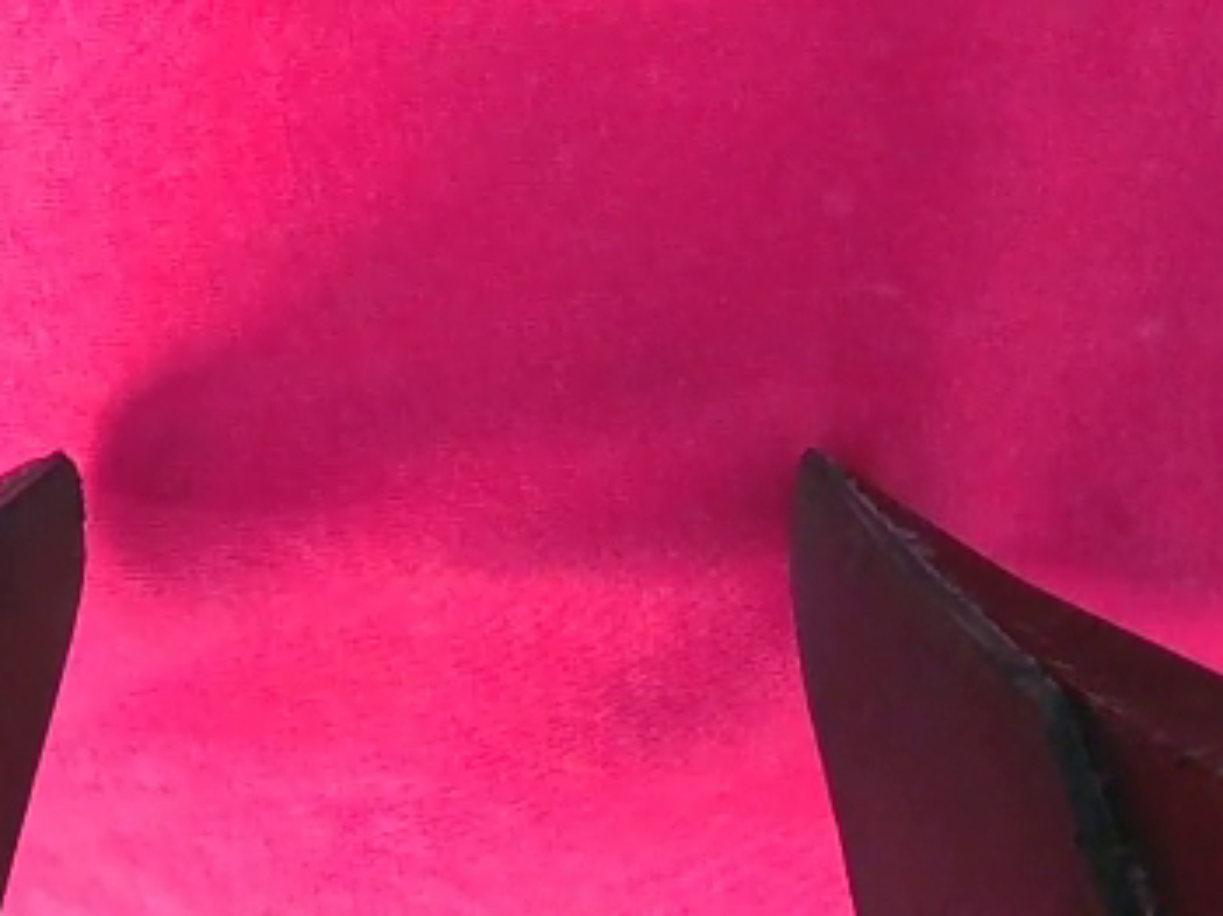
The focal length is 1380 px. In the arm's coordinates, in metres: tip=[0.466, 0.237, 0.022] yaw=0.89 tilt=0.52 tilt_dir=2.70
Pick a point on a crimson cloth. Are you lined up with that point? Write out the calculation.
Crimson cloth: at (431, 36)
Spot straight below the gripper: (433, 487)
Gap right in the image ≈ 0.001 m
Gap up in the image ≈ 0.050 m
Image right, in the arm's axes = (cos(yaw), sin(yaw)) = (cos(0.89), sin(0.89)) = (0.629, 0.777)
Image up, in the arm's axes = (-sin(yaw), cos(yaw)) = (-0.777, 0.629)
Move = gap right × image right + gap up × image up = 0.001 × (0.629, 0.777) + 0.050 × (-0.777, 0.629) = (-0.038, 0.032) m
Target = tip + move = (0.466, 0.237) + (-0.038, 0.032) = (0.428, 0.269) m
Length of the move = √((-0.038)² + 0.032²) = 0.050 m
Lined up (within 0.02 m)? 0.050 ≥ 0.02, so no
